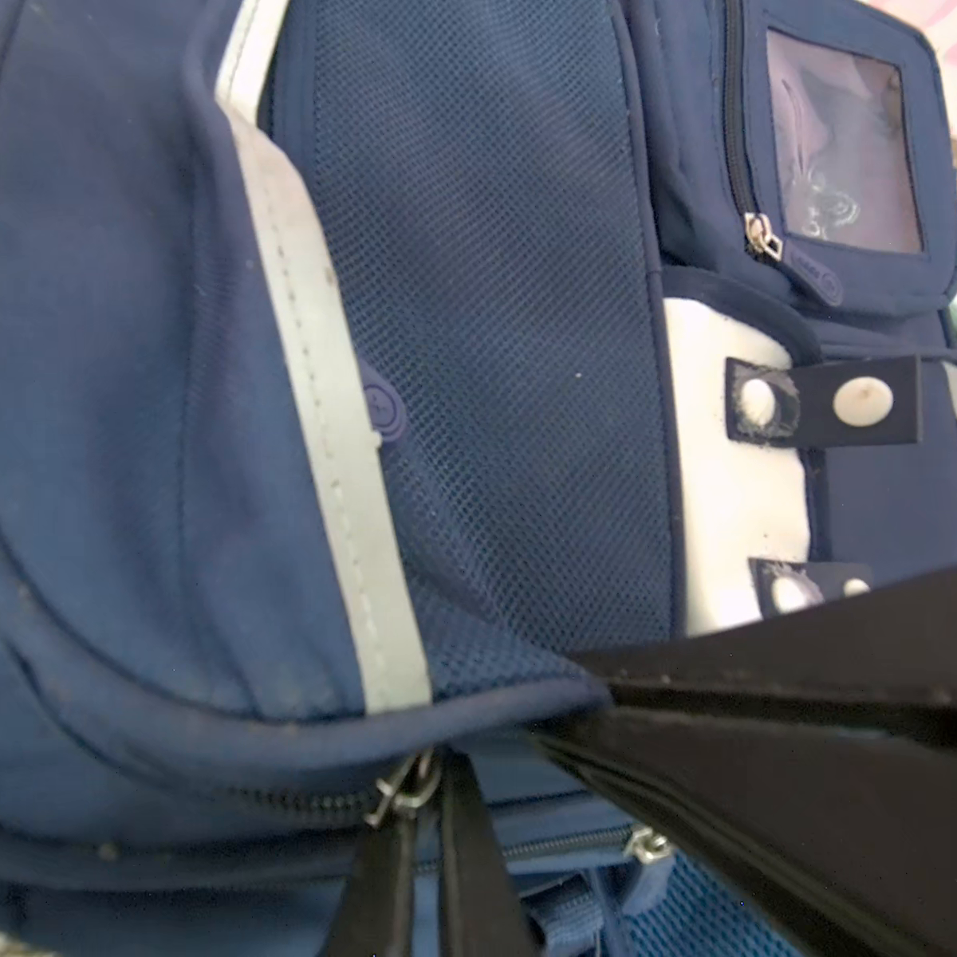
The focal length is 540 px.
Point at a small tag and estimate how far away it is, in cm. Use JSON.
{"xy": [832, 403], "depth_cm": 17.3}
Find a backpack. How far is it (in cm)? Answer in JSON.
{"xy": [305, 364], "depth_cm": 7.2}
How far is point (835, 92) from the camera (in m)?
0.238
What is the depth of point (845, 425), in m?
0.171
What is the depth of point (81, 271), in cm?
7.7
